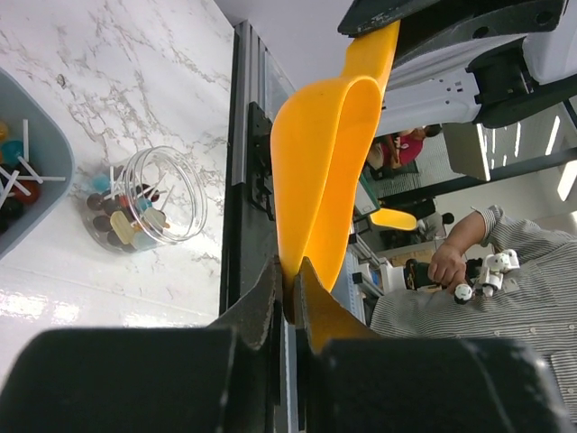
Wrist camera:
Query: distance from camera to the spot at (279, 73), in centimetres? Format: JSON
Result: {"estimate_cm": 79.9}
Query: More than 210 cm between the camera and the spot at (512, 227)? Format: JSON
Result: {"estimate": false}
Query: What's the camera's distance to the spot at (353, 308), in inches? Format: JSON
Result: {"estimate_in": 34.7}
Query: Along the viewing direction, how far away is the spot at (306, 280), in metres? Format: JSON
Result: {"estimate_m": 0.110}
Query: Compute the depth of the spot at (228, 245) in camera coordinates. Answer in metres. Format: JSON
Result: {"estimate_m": 0.474}
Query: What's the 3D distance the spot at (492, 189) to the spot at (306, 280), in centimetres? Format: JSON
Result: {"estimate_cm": 433.6}
